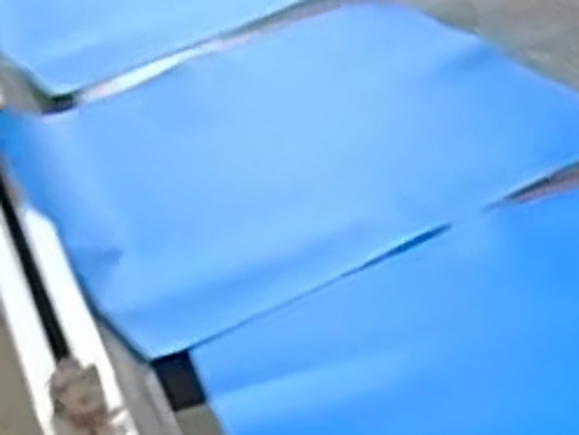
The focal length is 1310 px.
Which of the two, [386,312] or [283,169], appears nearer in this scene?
[386,312]

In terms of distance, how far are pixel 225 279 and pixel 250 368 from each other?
8.6 centimetres

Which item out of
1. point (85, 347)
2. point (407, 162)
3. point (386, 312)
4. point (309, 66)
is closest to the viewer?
point (85, 347)

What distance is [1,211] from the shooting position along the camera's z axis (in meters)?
0.946

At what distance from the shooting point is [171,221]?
0.941 meters

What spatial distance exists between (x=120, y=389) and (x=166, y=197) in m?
0.217

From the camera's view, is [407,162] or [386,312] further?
[407,162]

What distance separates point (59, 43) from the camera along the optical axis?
1.224m

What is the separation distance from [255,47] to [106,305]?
0.375 meters

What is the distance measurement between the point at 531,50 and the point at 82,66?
1.299 feet

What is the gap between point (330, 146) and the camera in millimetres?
1016

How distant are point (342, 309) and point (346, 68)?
276mm

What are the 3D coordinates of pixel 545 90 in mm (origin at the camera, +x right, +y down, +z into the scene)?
(205, -102, 1062)

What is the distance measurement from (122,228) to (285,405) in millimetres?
200

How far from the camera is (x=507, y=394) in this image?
832 mm

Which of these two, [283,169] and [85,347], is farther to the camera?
[283,169]

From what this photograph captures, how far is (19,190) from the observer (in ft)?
3.168

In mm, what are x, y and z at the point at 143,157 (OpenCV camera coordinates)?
(-112, -45, 1011)

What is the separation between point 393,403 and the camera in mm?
823

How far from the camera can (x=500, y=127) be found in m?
1.021

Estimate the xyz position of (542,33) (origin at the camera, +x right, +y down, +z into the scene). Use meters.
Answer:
(0.217, -0.156, 1.139)

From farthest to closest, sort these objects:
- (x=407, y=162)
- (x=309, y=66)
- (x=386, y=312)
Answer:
(x=309, y=66) → (x=407, y=162) → (x=386, y=312)

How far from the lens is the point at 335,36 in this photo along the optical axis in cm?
115.3
